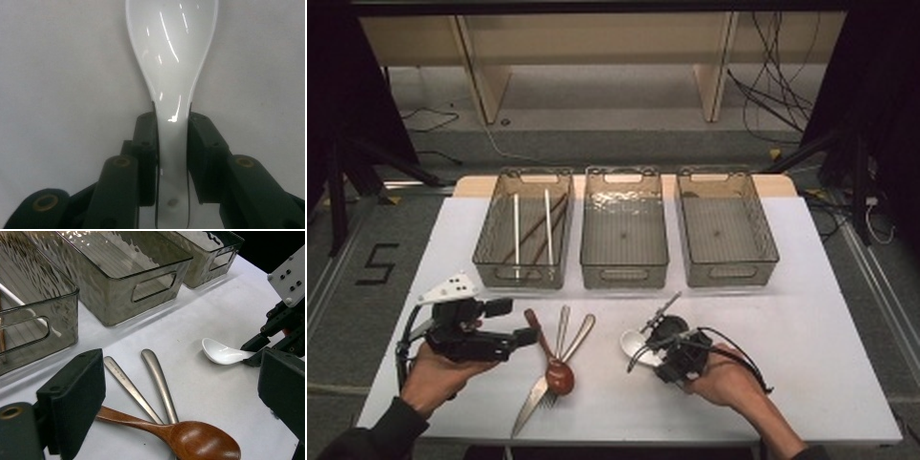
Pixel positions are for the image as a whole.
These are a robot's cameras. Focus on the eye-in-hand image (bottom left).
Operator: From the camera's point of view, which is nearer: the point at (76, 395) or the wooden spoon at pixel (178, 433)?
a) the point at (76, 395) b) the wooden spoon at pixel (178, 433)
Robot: a) the point at (76, 395)
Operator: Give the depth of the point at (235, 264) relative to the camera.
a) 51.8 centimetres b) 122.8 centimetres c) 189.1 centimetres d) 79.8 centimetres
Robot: a) 51.8 centimetres
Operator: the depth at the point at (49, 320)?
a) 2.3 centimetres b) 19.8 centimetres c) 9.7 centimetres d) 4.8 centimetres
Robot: b) 19.8 centimetres
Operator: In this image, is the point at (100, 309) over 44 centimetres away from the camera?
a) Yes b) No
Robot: b) No
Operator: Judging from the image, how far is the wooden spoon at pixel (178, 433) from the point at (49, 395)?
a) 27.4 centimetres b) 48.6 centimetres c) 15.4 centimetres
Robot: c) 15.4 centimetres
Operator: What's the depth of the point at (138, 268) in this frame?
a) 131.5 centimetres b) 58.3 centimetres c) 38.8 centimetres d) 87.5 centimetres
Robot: c) 38.8 centimetres
